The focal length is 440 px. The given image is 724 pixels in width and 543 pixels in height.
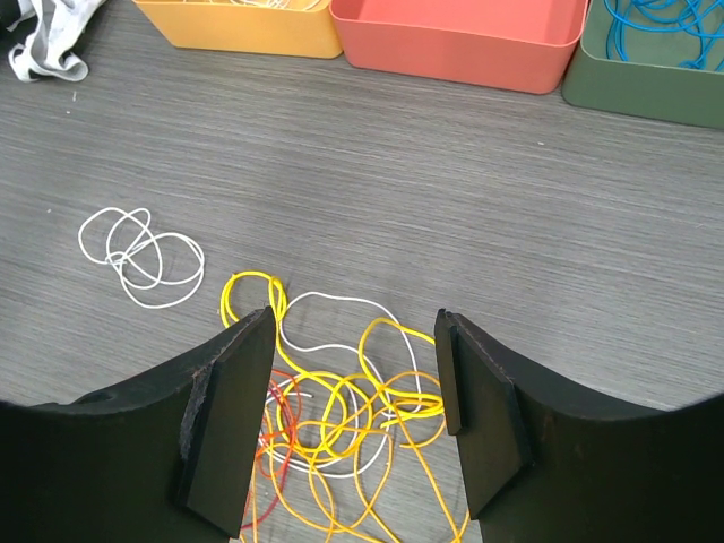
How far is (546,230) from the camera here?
12.91 inches

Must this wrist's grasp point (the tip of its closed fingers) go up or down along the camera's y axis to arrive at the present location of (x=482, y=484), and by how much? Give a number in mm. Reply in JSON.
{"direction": "down", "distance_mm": 31}

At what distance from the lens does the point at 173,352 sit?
14.10 inches

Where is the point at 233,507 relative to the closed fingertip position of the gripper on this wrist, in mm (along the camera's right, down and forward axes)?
(-28, 39, -44)

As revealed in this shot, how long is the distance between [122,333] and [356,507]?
0.24m

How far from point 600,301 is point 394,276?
0.15m

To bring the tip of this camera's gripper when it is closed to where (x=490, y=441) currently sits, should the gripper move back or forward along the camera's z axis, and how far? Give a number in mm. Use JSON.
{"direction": "back", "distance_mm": 55}

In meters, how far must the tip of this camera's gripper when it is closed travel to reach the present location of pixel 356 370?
0.19

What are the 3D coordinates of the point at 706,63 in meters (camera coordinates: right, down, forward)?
(0.258, -0.156, 0.330)

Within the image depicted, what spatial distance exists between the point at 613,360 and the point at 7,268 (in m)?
0.51

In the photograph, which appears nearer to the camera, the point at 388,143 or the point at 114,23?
the point at 388,143

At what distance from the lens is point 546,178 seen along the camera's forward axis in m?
0.34

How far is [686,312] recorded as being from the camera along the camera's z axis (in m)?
0.30

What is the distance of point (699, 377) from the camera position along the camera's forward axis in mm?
291

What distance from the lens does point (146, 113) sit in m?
0.41

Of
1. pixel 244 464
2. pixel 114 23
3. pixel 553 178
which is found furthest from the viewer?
pixel 114 23

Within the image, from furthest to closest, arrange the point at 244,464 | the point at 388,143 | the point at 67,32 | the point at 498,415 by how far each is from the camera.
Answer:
1. the point at 67,32
2. the point at 388,143
3. the point at 244,464
4. the point at 498,415

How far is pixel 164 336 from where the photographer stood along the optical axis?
0.36m

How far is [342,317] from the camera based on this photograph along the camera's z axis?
340 millimetres

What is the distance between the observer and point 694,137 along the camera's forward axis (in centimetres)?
32.4

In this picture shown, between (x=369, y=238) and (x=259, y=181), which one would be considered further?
(x=259, y=181)

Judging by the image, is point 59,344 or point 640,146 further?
point 59,344

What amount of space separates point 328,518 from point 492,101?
341 mm

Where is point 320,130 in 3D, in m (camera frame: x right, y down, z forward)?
(-0.037, -0.120, 0.377)

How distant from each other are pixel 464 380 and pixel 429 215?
0.24 m

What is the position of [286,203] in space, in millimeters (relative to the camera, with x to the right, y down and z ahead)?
(-64, -56, 369)

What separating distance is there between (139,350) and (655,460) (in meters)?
0.39
